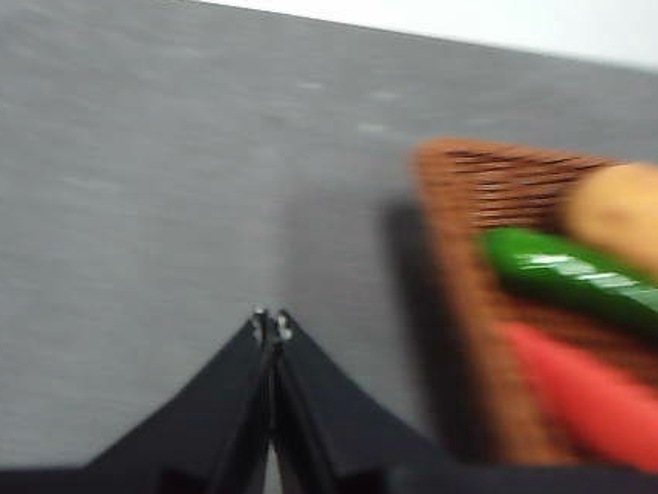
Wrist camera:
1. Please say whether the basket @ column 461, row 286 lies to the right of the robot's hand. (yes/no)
yes
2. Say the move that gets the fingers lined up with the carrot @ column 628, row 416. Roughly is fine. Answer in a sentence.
Move the gripper 14 centimetres to the right and 10 centimetres down.
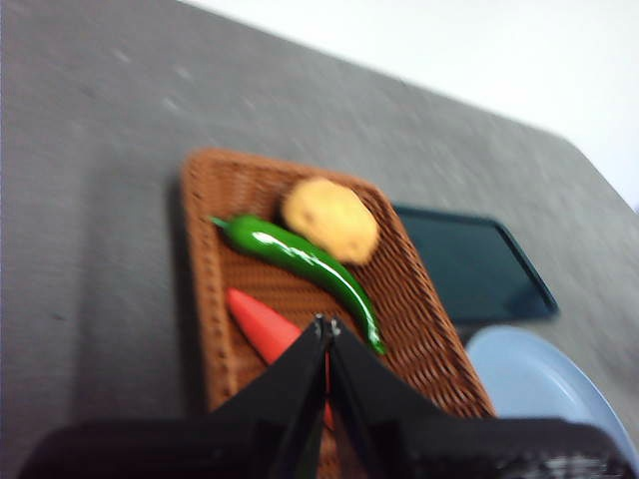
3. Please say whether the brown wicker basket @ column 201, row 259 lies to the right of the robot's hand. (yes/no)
no
